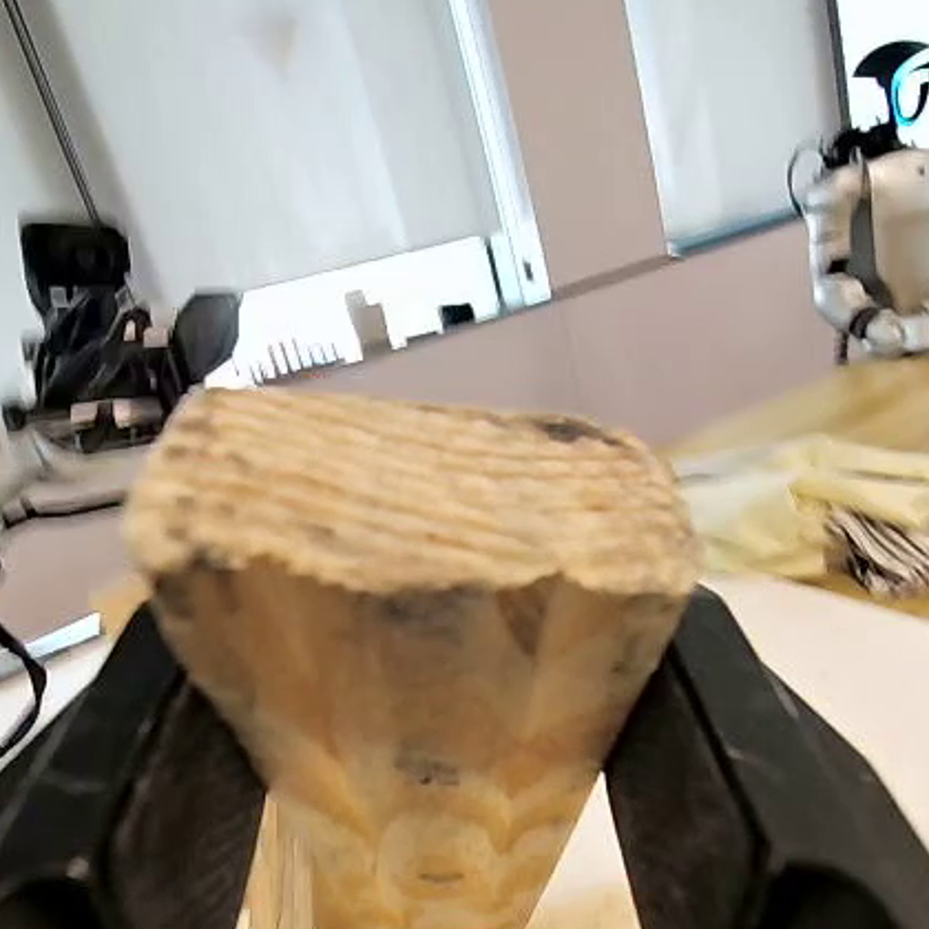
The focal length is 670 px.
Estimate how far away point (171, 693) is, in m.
0.061
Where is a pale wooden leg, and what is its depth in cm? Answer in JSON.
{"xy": [410, 651], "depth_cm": 5.9}
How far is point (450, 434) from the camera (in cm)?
6.9
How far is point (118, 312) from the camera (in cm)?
31.5
